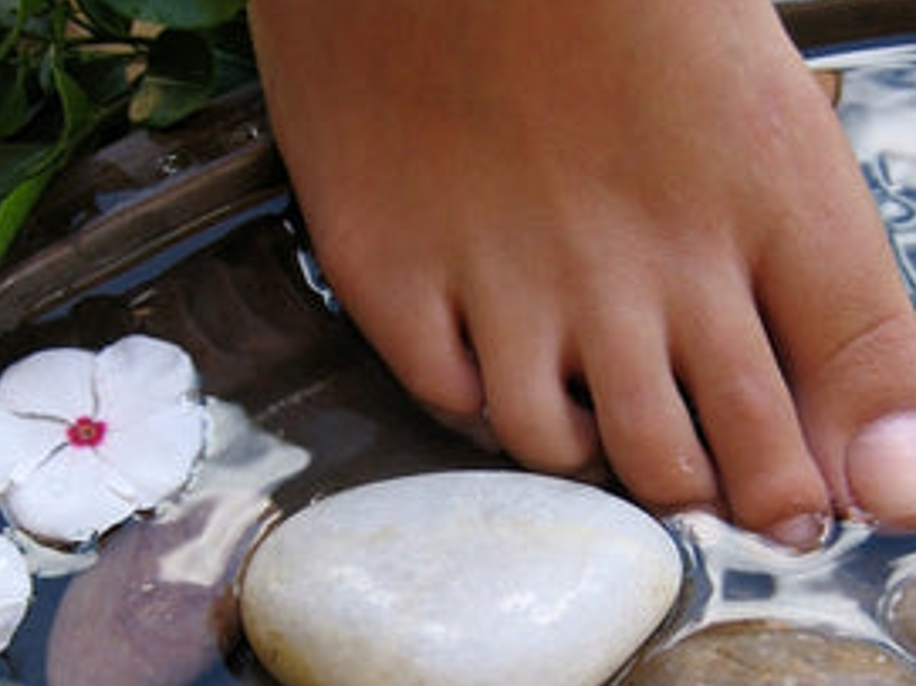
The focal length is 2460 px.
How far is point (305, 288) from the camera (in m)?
0.422
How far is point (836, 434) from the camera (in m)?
0.396
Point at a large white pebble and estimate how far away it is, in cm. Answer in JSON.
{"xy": [458, 603], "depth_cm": 36.4}
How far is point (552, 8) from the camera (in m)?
0.393
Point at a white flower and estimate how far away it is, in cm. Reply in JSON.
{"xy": [89, 437], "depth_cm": 40.0}
